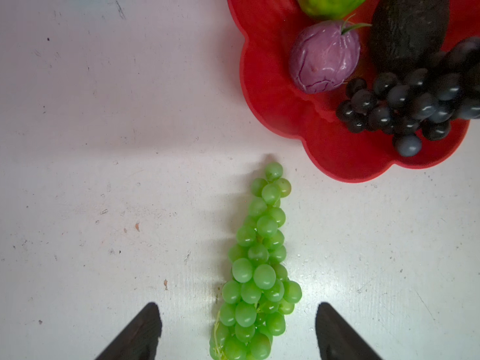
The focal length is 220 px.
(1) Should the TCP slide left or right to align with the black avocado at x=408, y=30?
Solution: right
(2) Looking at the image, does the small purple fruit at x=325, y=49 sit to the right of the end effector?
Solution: Yep
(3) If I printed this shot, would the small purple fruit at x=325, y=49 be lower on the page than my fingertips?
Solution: Nope
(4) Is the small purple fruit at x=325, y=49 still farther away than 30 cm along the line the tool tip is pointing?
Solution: Nope
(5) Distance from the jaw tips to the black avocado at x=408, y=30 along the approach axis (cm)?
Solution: 17
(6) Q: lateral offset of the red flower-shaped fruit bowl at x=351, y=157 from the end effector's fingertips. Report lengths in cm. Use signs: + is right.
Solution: 11
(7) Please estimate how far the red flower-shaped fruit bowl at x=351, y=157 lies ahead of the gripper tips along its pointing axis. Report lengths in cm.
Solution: 14
